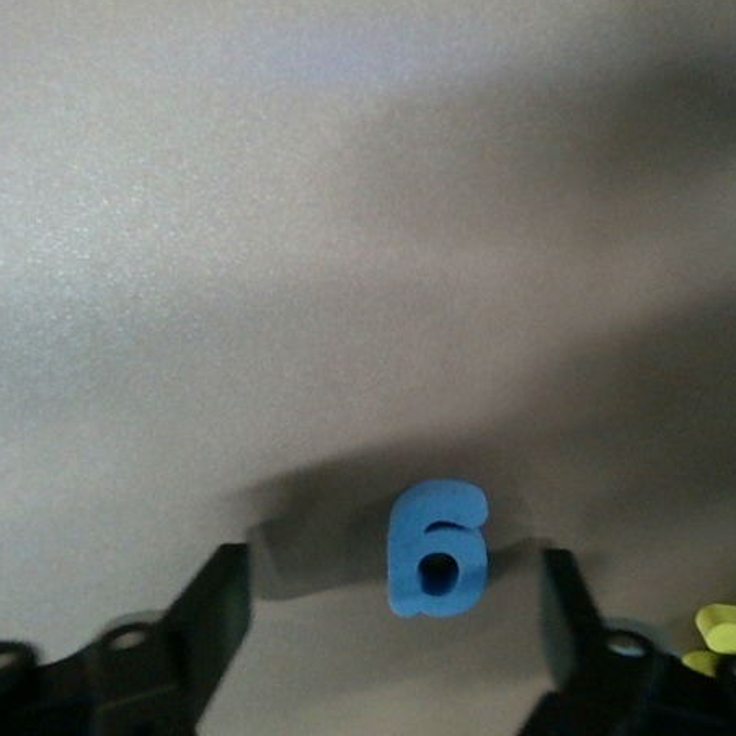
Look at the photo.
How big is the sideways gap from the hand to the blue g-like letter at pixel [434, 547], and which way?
0.010 meters right.
